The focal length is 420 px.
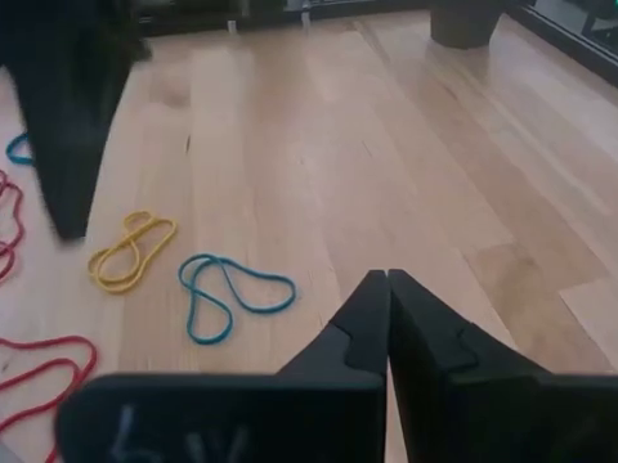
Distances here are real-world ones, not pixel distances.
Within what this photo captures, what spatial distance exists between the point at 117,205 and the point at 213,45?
324 mm

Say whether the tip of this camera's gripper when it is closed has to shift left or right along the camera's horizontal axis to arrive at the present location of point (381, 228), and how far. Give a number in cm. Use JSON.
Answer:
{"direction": "right", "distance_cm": 3.7}

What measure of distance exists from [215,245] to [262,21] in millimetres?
437

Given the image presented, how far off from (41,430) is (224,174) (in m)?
0.225

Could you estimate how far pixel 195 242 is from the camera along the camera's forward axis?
0.324 metres

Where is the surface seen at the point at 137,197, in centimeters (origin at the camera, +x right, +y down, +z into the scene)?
(-14.4, -2.9, 36.5)

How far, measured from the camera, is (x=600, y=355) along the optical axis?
0.775ft

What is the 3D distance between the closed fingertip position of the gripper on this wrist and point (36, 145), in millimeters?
122

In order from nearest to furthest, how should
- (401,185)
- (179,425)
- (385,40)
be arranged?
(179,425) → (401,185) → (385,40)

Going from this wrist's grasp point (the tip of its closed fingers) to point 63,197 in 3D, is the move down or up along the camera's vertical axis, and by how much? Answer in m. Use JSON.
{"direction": "up", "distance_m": 0.030}

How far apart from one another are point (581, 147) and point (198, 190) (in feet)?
1.187

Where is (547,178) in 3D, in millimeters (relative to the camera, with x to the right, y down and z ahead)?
(212, -48, 354)

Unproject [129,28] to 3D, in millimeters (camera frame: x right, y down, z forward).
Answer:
(-64, -73, 155)

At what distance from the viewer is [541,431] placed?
0.036 metres

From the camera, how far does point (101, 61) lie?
0.497 feet

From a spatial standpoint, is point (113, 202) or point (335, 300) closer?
point (335, 300)

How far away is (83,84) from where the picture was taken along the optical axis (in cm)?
14.5

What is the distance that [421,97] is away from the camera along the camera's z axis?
46.2 cm

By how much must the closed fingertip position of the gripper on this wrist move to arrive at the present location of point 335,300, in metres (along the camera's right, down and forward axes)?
(-0.002, 0.028, 0.170)

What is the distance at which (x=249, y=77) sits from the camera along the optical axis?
1.672ft

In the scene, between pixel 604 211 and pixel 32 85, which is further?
pixel 604 211

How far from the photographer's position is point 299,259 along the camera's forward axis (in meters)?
0.305

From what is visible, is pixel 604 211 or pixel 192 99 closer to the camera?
pixel 604 211

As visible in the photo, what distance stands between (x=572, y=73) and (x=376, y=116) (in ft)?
0.896

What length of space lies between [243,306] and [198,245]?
0.231ft

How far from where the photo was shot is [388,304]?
90mm

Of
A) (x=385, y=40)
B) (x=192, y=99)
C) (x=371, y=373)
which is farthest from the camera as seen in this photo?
(x=385, y=40)
